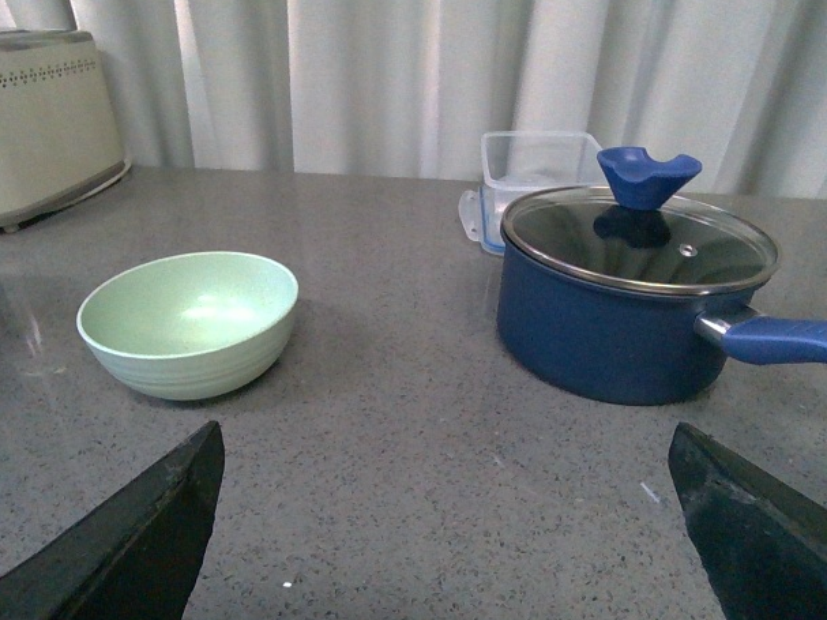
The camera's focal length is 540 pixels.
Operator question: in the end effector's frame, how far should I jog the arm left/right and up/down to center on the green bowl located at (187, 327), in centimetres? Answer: left 16.1 cm and down 14.0 cm
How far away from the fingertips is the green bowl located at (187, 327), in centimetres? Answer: 34.2 cm
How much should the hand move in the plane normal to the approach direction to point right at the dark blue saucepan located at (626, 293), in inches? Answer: right 4.8 in and down 2.8 in
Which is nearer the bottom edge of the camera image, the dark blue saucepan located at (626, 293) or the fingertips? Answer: the fingertips
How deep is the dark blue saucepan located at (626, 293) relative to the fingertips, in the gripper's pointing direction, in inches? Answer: 7.6 in
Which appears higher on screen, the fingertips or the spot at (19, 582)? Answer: the fingertips
